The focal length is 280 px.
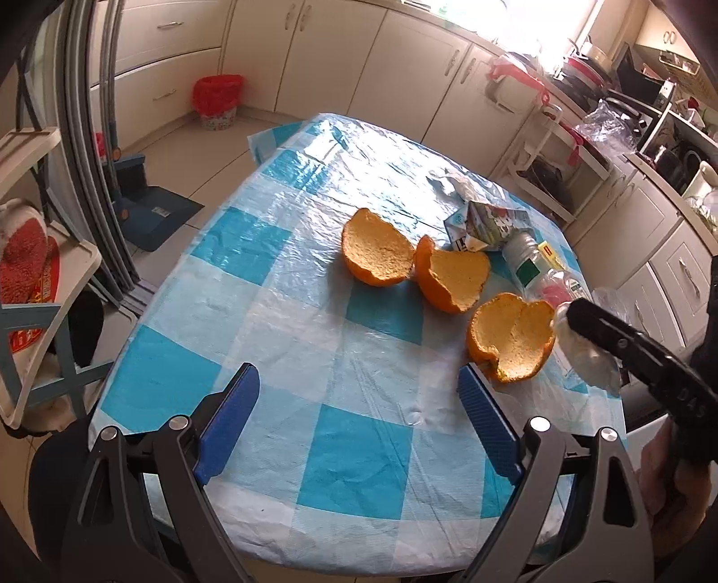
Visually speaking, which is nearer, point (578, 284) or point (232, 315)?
point (232, 315)

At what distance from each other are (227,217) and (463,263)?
0.19m

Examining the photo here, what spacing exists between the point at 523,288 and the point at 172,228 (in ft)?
2.69

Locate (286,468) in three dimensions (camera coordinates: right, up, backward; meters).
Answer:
(-0.033, -0.084, -0.109)

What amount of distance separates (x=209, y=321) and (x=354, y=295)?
0.308 ft

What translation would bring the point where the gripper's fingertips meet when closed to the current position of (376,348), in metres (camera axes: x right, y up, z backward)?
(0.012, 0.000, -0.036)

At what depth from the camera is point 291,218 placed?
0.21m

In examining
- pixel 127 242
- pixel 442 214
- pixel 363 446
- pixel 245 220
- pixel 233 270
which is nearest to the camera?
pixel 363 446

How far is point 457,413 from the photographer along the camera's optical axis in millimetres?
155

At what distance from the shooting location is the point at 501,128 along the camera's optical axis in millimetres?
930

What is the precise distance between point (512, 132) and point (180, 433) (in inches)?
53.38

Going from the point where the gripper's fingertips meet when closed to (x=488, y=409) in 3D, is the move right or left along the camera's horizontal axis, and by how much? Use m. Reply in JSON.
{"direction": "right", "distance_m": 0.046}

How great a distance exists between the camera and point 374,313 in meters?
0.18

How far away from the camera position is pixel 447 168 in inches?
14.72

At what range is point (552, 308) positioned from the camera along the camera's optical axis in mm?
187

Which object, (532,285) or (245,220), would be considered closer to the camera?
(245,220)

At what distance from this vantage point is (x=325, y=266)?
0.19 m

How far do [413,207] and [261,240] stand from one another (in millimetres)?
165

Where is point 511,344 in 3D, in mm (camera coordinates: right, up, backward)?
(116, -40, -181)

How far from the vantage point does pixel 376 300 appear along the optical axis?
0.620 ft

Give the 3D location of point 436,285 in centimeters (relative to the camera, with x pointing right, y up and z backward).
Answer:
(5.3, 0.4, -17.9)

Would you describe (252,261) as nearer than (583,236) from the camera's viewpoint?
Yes

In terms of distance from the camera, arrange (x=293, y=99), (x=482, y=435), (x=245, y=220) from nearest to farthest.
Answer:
(x=482, y=435) < (x=245, y=220) < (x=293, y=99)

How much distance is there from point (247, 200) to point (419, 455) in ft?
0.72

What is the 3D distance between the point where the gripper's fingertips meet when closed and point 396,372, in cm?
4.1

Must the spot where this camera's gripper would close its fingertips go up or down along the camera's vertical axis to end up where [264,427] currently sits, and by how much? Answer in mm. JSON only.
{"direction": "down", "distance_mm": 31}

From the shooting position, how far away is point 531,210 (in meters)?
0.41
